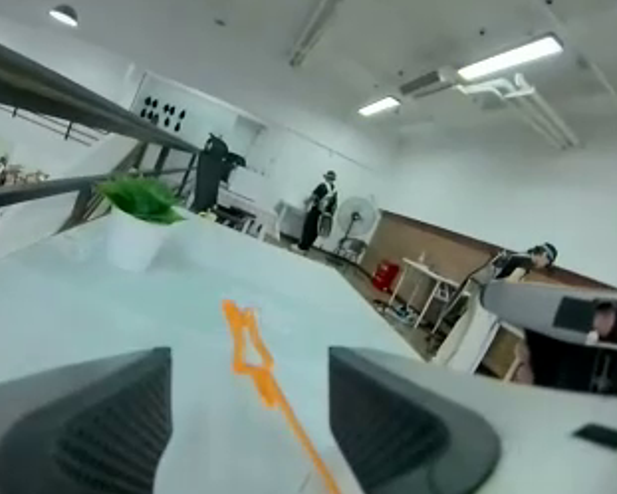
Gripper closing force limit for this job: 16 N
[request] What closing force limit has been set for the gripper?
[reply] The gripper's closing force limit is set to 16 N.
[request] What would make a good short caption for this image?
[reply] Gripper reaching over a workshop table
[request] From the camera's viewpoint, is point column 510, row 131 closer in than the star stick at column 258, row 368? (yes/no)
[reply] No.
[request] Between point column 272, row 70 and point column 155, row 308, which is further from where the shot was taken?
[reply] Point column 272, row 70.
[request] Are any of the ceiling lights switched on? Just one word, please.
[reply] Yes
[request] What's the range from the camera to point column 141, row 10 in feet?
[reply] Approx. 12.6 ft.
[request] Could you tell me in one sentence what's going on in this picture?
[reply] A tilted wrist-level view shows two dark gripper fingers over a pale table with an orange star-tipped stick and a potted green plant, while people stand or lean near equipment in the white-walled room beyond.
